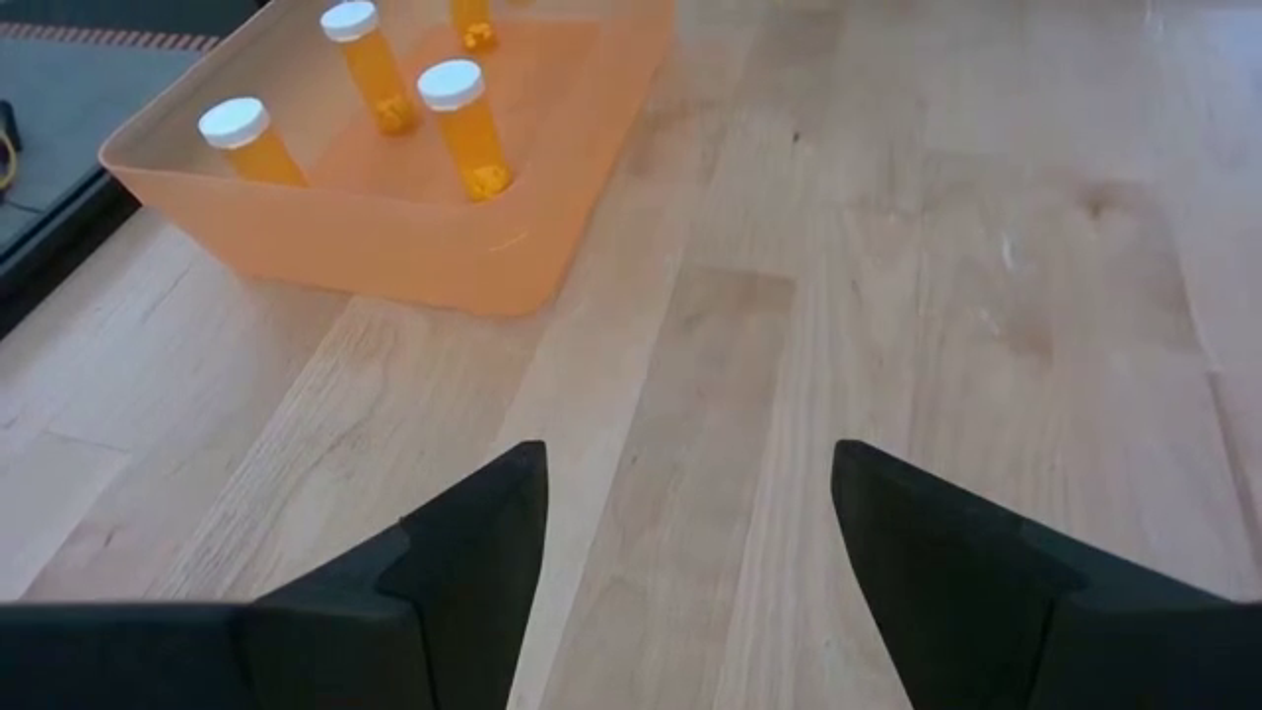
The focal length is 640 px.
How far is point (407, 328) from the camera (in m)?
0.267
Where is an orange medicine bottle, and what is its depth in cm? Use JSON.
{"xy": [448, 85], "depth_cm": 25.6}
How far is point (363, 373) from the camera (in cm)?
25.5
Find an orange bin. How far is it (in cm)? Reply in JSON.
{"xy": [379, 233], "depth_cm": 23.0}
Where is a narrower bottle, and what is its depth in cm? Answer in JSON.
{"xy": [233, 127], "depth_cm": 25.7}
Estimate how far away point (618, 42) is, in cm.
28.4
